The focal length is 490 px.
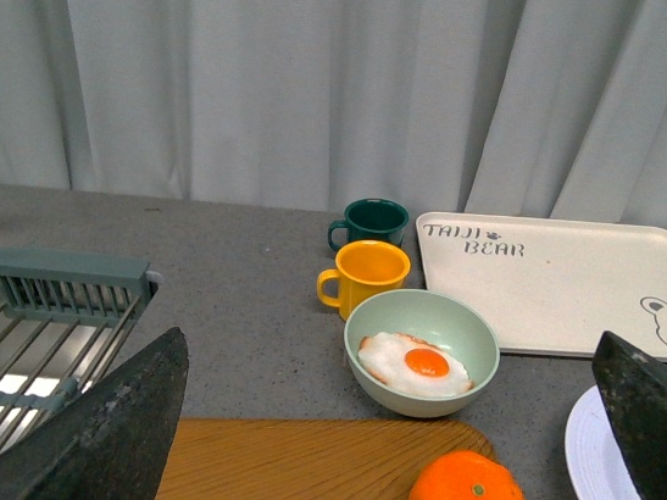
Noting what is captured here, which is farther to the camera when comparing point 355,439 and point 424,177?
point 424,177

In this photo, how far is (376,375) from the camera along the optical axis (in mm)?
419

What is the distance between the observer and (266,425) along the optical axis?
1.283 feet

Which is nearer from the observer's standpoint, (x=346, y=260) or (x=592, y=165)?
(x=346, y=260)

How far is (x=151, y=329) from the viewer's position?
0.504m

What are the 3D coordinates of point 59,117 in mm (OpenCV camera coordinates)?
(-397, -192, 709)

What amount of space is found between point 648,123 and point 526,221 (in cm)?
19.1

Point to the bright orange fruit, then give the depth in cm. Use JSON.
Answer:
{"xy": [467, 496], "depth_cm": 29.0}

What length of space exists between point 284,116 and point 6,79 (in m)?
0.380

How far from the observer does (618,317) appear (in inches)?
21.41

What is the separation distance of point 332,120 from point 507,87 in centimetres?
22.6

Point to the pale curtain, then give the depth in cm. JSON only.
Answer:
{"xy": [320, 67], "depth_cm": 60.9}

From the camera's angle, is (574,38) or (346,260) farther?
(574,38)

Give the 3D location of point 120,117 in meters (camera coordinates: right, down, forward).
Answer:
(-0.292, -0.181, 0.671)

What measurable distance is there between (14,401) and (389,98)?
0.543m

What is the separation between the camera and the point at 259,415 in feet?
1.361

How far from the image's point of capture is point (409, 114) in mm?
636

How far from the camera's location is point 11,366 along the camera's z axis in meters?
0.534

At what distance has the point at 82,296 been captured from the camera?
611 mm
